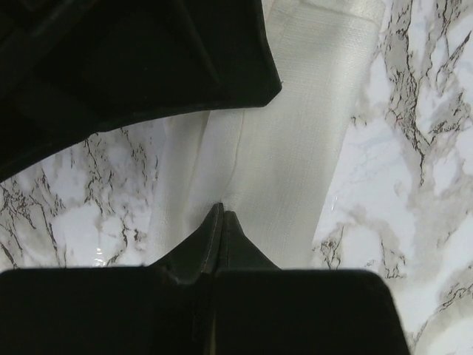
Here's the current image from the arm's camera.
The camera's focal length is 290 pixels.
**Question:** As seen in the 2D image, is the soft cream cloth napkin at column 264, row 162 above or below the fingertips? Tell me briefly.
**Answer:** The soft cream cloth napkin at column 264, row 162 appears above the fingertips in the 2D image.

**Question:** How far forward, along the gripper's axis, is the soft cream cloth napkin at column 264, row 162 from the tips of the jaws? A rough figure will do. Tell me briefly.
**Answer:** The soft cream cloth napkin: 3 centimeters.

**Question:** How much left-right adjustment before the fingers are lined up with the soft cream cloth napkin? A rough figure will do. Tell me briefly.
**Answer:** 2 centimeters right, approximately.

